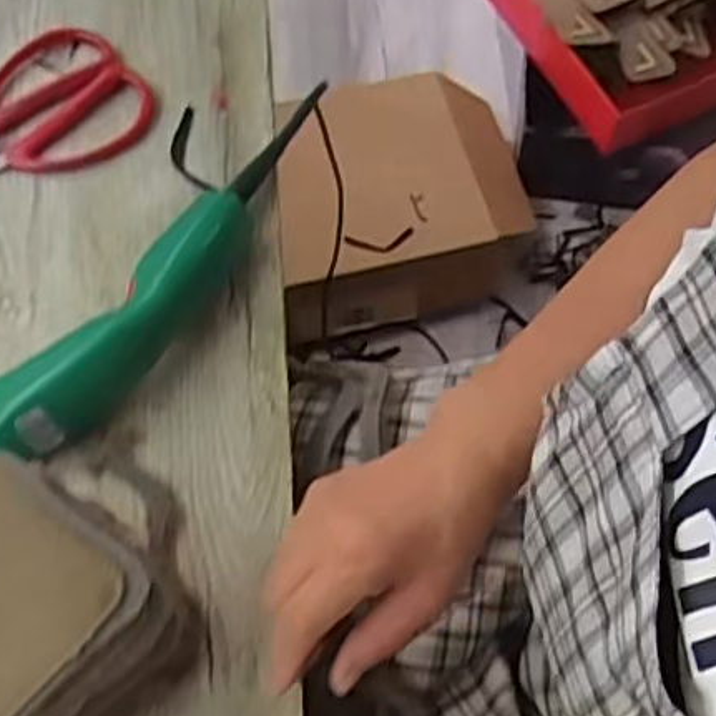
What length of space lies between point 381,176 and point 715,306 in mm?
913

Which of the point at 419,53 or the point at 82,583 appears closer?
the point at 82,583

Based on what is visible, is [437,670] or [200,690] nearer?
[200,690]

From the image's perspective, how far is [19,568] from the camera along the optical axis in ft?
1.248

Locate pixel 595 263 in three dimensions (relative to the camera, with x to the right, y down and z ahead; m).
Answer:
(0.118, -0.046, 0.477)

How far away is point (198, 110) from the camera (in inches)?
24.28

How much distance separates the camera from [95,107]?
24.55 inches

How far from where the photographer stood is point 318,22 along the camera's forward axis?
1.141 m

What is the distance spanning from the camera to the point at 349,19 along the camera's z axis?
3.866 ft

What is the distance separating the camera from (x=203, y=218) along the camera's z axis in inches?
21.51

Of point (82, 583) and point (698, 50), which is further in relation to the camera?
point (698, 50)

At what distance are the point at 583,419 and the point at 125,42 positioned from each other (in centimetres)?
46.4

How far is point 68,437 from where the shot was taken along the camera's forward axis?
1.639 ft

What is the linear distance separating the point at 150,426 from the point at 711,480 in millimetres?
334

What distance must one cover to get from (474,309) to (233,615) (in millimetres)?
745

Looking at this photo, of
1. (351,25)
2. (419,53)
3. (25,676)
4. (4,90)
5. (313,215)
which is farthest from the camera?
(419,53)

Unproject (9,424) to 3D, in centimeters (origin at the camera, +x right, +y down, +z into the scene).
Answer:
(-17.8, 3.4, 48.2)

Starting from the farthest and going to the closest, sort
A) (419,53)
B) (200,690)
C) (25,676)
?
(419,53), (200,690), (25,676)

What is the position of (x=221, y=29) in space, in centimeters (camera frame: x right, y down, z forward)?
(-8.9, -21.3, 64.1)

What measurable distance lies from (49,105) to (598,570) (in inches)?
18.42

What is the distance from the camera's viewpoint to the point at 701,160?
1.545 feet

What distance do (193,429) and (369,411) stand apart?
0.341ft

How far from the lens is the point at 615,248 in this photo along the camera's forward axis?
18.71 inches
